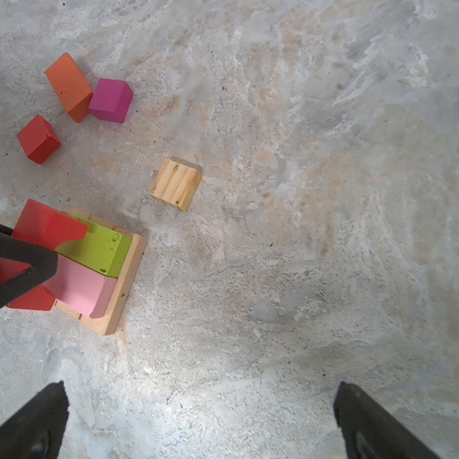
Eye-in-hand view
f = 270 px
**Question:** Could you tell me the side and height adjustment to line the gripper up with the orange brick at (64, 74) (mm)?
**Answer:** left 127 mm and up 104 mm

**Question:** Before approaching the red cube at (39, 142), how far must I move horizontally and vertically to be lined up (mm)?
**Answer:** left 146 mm and up 50 mm

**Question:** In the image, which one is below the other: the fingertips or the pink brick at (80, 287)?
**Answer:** the fingertips

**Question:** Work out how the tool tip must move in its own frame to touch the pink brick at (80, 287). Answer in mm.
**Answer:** left 83 mm, down 29 mm and forward 104 mm

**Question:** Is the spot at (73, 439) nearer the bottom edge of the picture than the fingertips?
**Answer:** yes

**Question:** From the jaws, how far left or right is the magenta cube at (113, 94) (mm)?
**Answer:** left 73 mm

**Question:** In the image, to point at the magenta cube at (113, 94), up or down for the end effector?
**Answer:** up

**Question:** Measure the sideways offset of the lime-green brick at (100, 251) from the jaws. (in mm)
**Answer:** left 70 mm

